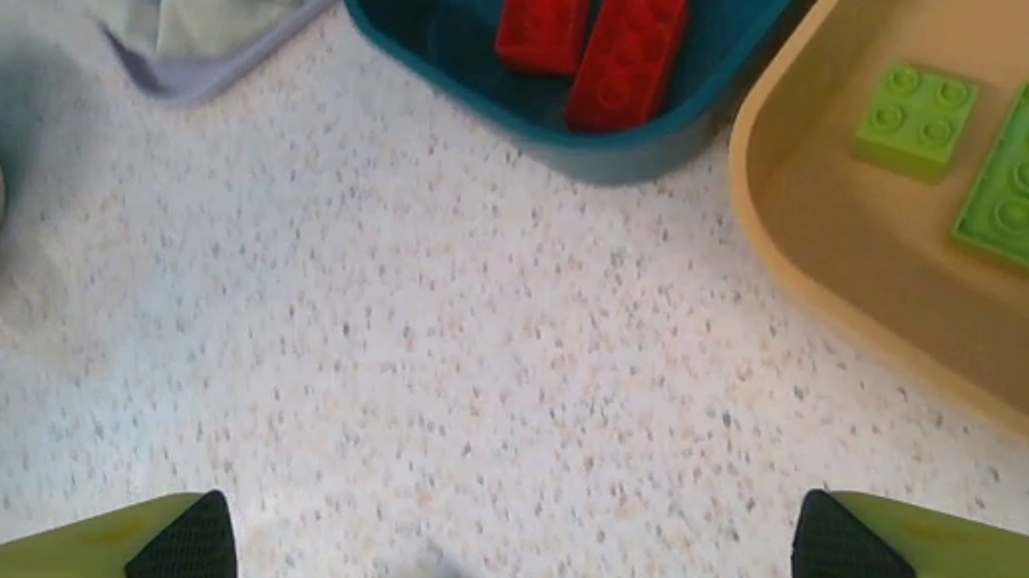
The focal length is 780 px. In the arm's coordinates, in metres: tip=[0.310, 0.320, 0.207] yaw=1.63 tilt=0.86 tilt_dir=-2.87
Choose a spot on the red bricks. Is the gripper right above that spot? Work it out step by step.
Red bricks: at (602, 36)
Where the gripper would land: (649, 540)
Offset right in the picture ≈ -0.002 m
Offset up in the picture ≈ 0.189 m
Picture right, in the arm's axes = (cos(yaw), sin(yaw)) = (cos(1.63), sin(1.63)) = (-0.059, 0.998)
Picture up, in the arm's axes = (-sin(yaw), cos(yaw)) = (-0.998, -0.059)
Move = offset right · picture right + offset up · picture up = -0.002 · (-0.059, 0.998) + 0.189 · (-0.998, -0.059) = (-0.189, -0.013) m
Target = tip + move = (0.310, 0.320) + (-0.189, -0.013) = (0.121, 0.307) m
Distance to move = √((-0.189)² + (-0.013)²) = 0.189 m
Lined up (within 0.02 m)? 0.189 ≥ 0.02, so no
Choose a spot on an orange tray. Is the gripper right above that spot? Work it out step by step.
Orange tray: at (896, 294)
Where the gripper would land: (649, 540)
Offset right in the picture ≈ 0.093 m
Offset up in the picture ≈ 0.080 m
Picture right, in the arm's axes = (cos(yaw), sin(yaw)) = (cos(1.63), sin(1.63)) = (-0.059, 0.998)
Picture up, in the arm's axes = (-sin(yaw), cos(yaw)) = (-0.998, -0.059)
Move = offset right · picture right + offset up · picture up = 0.093 · (-0.059, 0.998) + 0.080 · (-0.998, -0.059) = (-0.085, 0.088) m
Target = tip + move = (0.310, 0.320) + (-0.085, 0.088) = (0.225, 0.408) m
Distance to move = √((-0.085)² + 0.088²) = 0.122 m
Lined up (within 0.02 m)? 0.122 ≥ 0.02, so no
